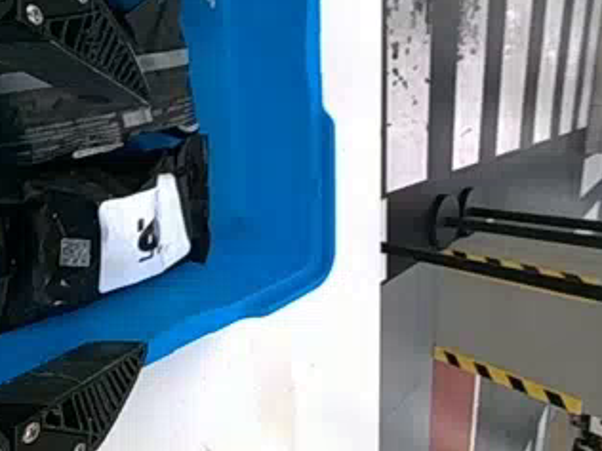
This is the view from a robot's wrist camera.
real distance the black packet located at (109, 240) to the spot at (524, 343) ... 2.45m
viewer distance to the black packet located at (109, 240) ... 0.21m
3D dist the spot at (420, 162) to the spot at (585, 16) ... 3.72m
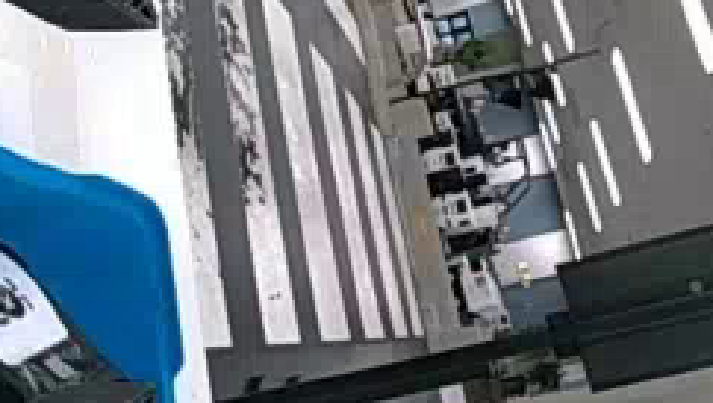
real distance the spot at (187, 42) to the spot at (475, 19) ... 5.59m
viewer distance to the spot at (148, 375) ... 0.43m
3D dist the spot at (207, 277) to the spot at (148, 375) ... 1.94m
